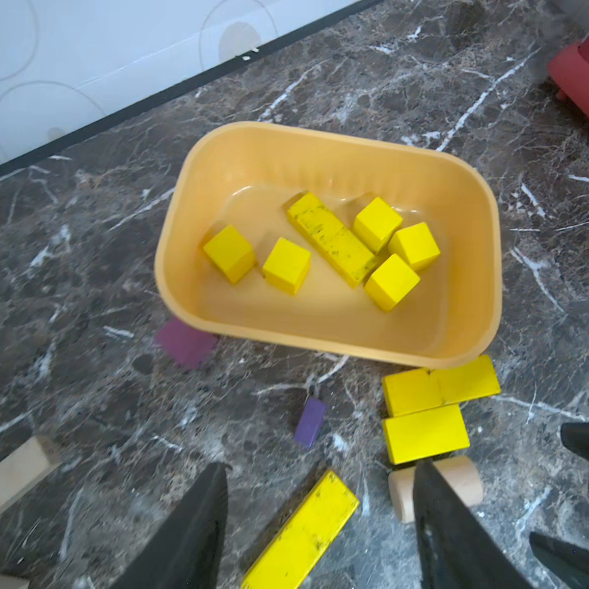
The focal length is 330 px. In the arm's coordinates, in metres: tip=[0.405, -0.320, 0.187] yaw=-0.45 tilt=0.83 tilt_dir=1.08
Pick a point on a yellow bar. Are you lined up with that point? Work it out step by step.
Yellow bar: pixel (288, 559)
Where the gripper would land if it went straight down: (309, 446)
Gap right in the image ≈ -0.013 m
Gap up in the image ≈ -0.064 m
Image right, in the arm's axes = (cos(yaw), sin(yaw)) = (cos(-0.45), sin(-0.45)) = (0.900, -0.435)
Image up, in the arm's axes = (-sin(yaw), cos(yaw)) = (0.435, 0.900)
Move = gap right · image right + gap up · image up = -0.013 · (0.900, -0.435) + (-0.064) · (0.435, 0.900) = (-0.040, -0.052) m
Target = tip + move = (0.405, -0.320) + (-0.040, -0.052) = (0.365, -0.372) m
Distance to move = √((-0.040)² + (-0.052)²) = 0.066 m
Lined up (within 0.02 m)? 0.066 ≥ 0.02, so no
